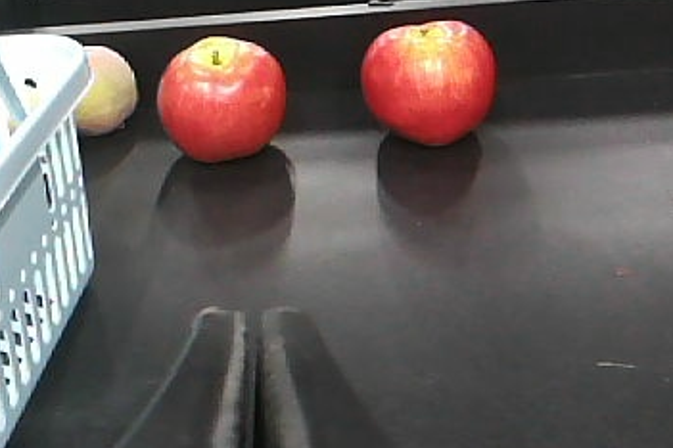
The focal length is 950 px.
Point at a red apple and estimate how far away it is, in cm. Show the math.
Position in the image: (223, 87)
Edge pixels: (158, 99), (284, 99)
Apparent span = 284 − 158 = 126 px
Real span ≈ 9.4 cm
Depth = focal length × real span / apparent span = 950 × 9.4 / 126 = 70.9 cm
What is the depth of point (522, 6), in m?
0.765
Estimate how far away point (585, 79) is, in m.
0.782
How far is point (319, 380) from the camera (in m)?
0.098
